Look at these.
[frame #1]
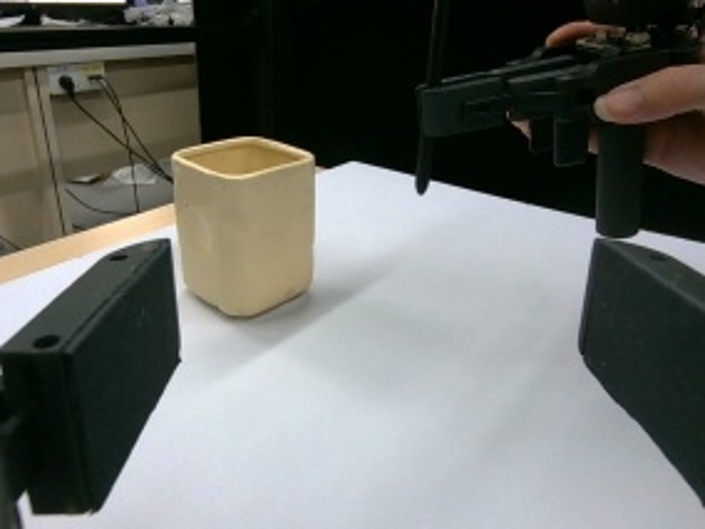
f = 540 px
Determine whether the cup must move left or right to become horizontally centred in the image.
right
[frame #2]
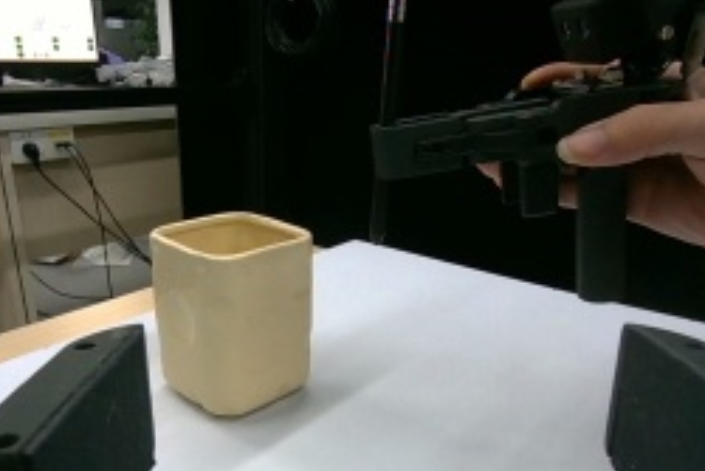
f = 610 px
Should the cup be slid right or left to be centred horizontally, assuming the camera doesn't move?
right
